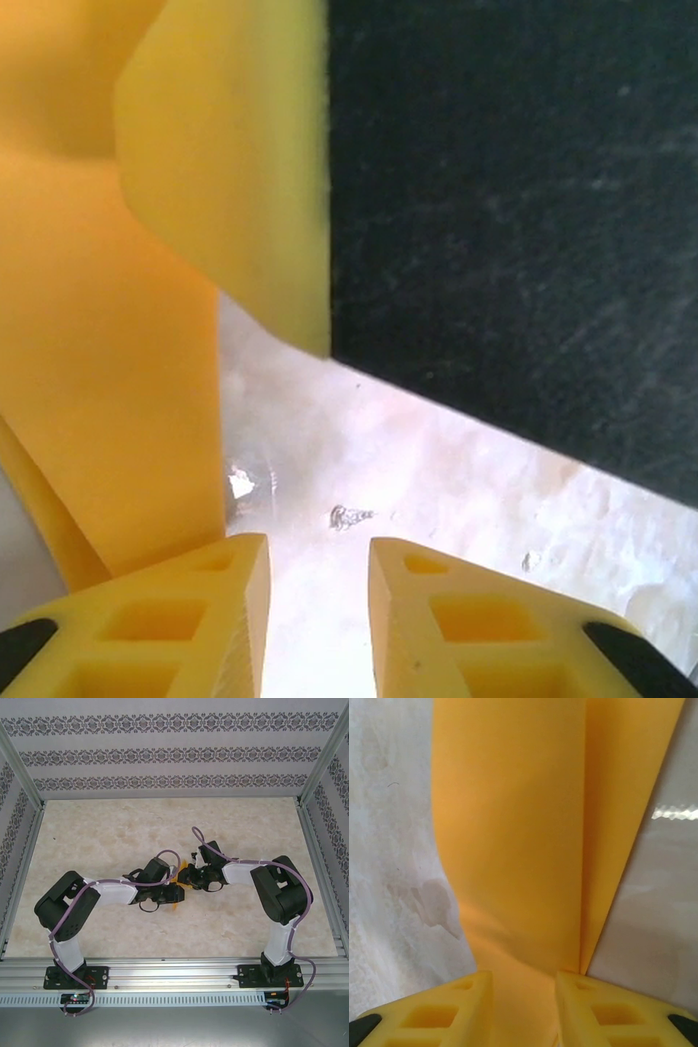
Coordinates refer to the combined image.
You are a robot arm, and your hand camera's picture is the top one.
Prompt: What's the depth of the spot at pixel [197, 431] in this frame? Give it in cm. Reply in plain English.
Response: Around 9.3 cm.

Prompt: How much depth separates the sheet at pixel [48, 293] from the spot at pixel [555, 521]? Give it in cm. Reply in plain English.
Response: It's 10.6 cm deeper.

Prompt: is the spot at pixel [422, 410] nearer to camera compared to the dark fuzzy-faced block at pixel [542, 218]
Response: no

